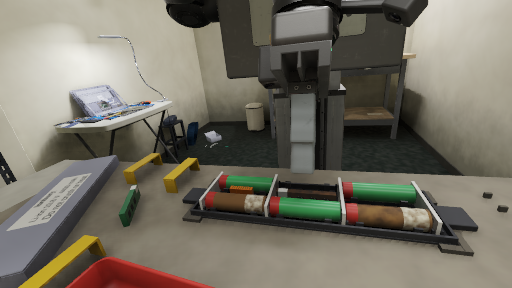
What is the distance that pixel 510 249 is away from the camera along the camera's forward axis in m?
0.17

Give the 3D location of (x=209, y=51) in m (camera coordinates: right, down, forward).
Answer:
(-0.671, -1.336, 3.222)

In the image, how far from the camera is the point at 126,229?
23.2 cm

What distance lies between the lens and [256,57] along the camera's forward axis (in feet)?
1.56

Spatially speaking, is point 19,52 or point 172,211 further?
point 19,52

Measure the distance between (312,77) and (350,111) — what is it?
2850mm

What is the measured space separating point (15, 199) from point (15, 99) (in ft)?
4.98

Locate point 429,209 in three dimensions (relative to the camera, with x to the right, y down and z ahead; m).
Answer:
(0.146, 0.055, 0.188)

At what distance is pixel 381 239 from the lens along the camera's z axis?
0.621ft

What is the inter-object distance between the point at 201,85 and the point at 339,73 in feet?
10.02

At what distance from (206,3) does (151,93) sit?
2.20 metres

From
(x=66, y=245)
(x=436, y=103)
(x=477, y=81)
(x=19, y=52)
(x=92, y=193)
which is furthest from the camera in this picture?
(x=436, y=103)

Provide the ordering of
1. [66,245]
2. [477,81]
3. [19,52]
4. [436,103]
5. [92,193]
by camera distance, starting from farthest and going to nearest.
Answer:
[436,103]
[477,81]
[19,52]
[92,193]
[66,245]

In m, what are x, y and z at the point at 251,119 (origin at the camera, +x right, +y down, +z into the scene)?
(-0.062, -0.339, 3.087)

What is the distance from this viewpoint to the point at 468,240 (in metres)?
0.18

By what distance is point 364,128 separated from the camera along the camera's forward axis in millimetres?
2880

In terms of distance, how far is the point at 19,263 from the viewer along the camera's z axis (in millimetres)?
180

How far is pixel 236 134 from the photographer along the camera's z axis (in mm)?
3150

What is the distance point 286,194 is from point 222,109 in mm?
3391

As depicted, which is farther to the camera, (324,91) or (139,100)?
(139,100)

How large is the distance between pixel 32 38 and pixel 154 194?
185.0cm

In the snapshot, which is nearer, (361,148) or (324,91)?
(324,91)

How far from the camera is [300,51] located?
0.17 m
